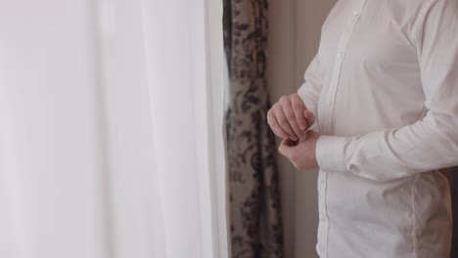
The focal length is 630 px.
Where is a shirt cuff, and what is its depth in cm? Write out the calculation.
Position in the image: (331, 153)
Endpoints: (328, 136), (334, 171)
Size in the image = sqrt((334 - 328)**2 + (171 - 136)**2) = 36 px
Actual size ~ 8.0 cm
Depth = focal length * actual size / size in the image = 630 * 8.0 / 36 = 140.0 cm
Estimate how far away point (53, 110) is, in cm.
129.2
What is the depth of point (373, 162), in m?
1.339
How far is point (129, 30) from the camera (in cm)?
142.9
